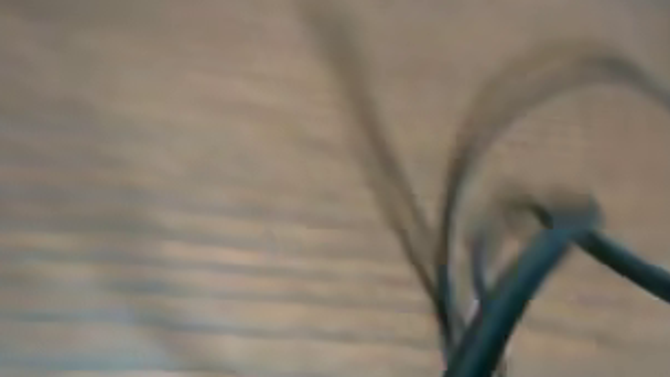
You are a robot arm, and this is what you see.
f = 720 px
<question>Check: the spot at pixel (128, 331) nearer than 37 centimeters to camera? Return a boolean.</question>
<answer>true</answer>
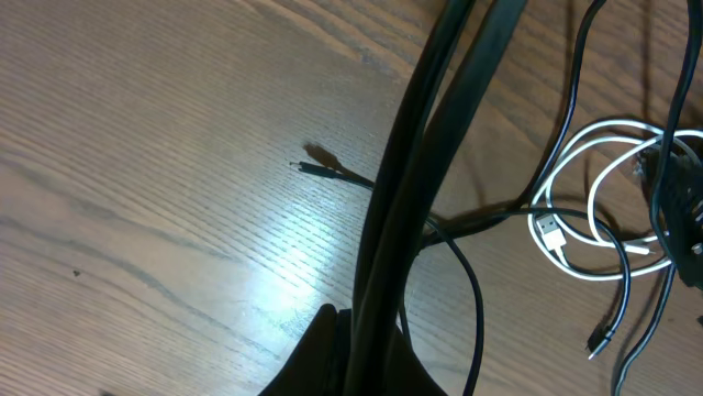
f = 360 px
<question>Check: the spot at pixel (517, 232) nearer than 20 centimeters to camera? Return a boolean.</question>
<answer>false</answer>
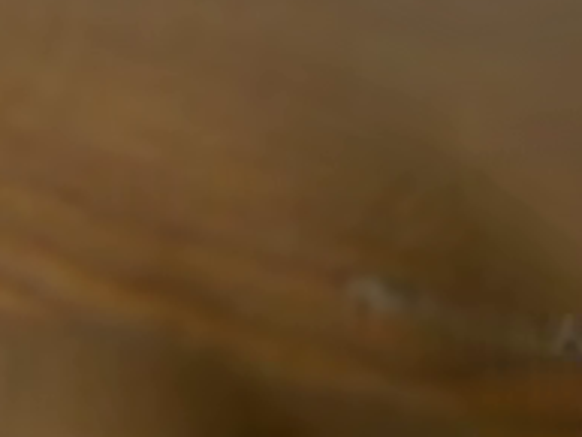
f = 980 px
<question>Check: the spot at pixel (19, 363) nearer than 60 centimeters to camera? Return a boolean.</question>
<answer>true</answer>
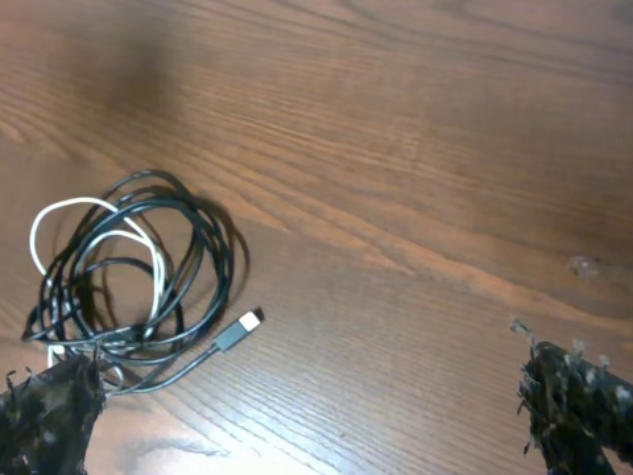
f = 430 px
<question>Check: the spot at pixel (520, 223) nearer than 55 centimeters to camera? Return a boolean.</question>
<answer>true</answer>
